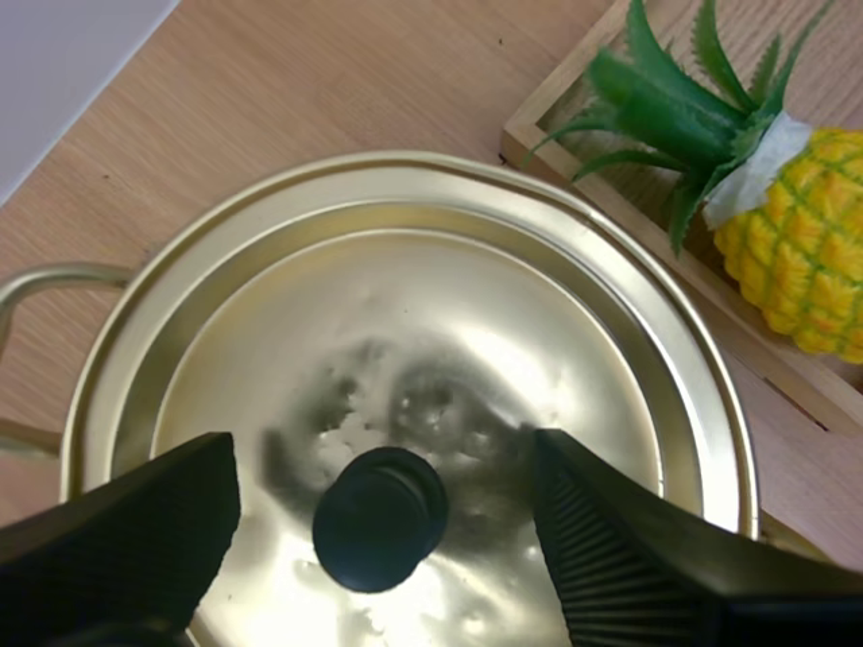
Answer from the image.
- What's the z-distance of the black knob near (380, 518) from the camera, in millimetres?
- 101 millimetres
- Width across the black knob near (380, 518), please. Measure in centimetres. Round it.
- 2 centimetres
